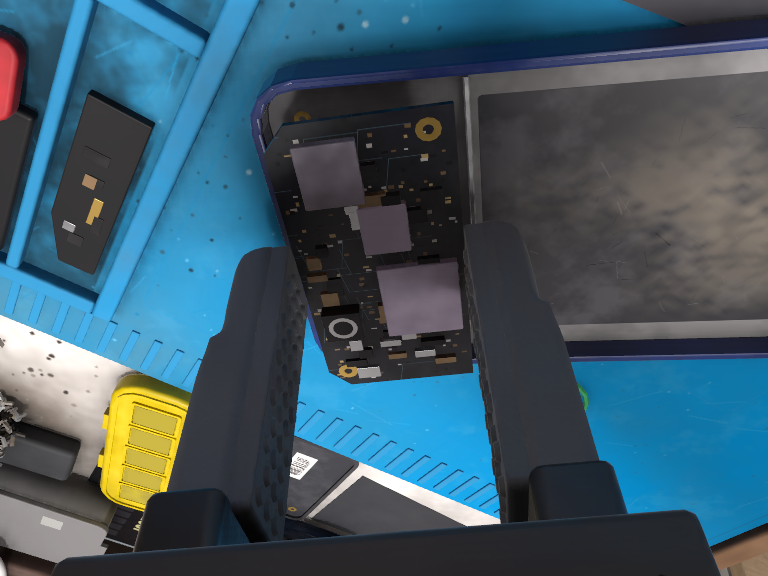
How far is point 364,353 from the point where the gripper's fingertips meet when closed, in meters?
0.025

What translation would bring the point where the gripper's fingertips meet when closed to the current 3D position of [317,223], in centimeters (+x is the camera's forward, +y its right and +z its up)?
(-0.8, -1.2, 0.8)

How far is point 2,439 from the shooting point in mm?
204

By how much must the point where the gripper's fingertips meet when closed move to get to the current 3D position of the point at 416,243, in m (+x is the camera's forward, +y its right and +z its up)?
(-0.005, 0.007, 0.004)

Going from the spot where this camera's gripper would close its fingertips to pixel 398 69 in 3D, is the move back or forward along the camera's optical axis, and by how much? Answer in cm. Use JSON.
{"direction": "back", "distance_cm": 2.1}

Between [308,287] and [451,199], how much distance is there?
0.035 metres

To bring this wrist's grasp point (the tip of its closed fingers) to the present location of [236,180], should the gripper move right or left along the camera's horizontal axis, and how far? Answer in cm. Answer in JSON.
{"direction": "left", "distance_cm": 3.0}

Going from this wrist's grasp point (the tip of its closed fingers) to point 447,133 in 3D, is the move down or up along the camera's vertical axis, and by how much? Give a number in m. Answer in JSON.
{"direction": "up", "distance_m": 0.022}

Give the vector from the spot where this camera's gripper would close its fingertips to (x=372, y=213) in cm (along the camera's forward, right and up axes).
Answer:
(-1.1, -0.2, 0.9)

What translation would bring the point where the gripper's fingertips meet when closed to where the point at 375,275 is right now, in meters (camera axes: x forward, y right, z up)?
(0.001, -0.001, -0.002)

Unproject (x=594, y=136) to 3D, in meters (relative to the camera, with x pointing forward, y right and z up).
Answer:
(0.119, 0.038, 0.028)

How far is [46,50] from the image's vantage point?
121mm

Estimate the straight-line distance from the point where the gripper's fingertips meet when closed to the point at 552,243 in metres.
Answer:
0.037

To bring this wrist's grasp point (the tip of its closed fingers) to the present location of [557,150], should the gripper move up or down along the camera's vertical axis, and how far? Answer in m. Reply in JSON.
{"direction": "up", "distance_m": 0.021}

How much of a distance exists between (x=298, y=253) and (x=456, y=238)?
0.031 meters

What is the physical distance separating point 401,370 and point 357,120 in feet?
0.210

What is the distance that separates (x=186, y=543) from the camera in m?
0.079

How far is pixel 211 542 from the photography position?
3.13 inches

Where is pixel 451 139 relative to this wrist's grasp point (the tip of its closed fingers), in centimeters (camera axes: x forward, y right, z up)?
(-2.0, 1.2, 2.1)

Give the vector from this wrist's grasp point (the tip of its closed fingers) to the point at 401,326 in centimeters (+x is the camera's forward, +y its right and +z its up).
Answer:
(0.9, 0.4, -1.3)
